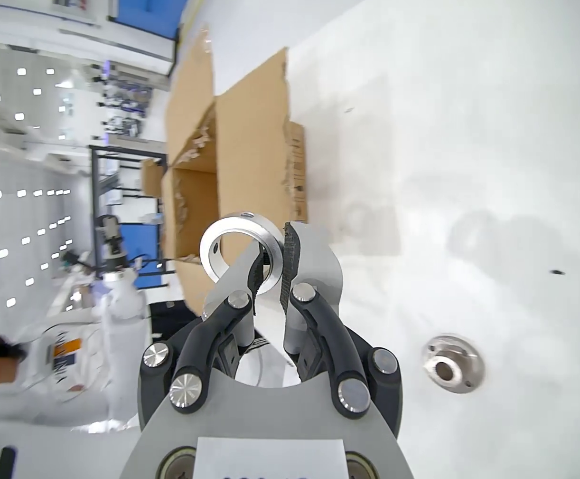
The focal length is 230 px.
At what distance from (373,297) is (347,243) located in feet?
0.270

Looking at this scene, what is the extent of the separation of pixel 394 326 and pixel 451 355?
0.069 meters

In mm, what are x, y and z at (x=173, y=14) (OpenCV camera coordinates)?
(-1785, -3467, 3094)

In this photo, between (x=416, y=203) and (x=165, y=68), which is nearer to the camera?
(x=416, y=203)

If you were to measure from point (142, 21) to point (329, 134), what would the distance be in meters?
4.952

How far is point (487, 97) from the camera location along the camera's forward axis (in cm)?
19.9

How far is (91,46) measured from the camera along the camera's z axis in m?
3.080

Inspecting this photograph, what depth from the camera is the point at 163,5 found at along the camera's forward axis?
9.586ft

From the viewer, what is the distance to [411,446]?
271mm

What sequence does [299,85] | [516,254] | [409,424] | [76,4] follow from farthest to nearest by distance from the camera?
[76,4] > [299,85] > [409,424] > [516,254]

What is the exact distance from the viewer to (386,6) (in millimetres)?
261

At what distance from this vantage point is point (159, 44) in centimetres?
350.4

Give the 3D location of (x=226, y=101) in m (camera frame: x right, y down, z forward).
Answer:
(-0.083, -0.175, 0.277)

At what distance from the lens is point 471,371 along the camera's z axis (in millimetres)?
219

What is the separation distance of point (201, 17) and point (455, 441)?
13.853 feet

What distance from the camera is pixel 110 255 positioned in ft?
1.831

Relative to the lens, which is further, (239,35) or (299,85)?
(239,35)

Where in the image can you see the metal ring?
(251, 223)
